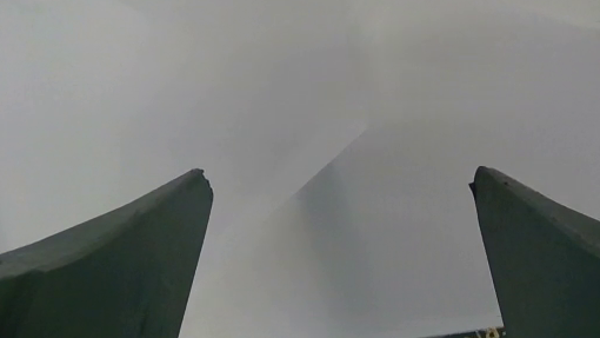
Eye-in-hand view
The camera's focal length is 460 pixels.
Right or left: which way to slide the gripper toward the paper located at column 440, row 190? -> Right.
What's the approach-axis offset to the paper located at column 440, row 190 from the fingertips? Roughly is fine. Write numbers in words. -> Two inches.
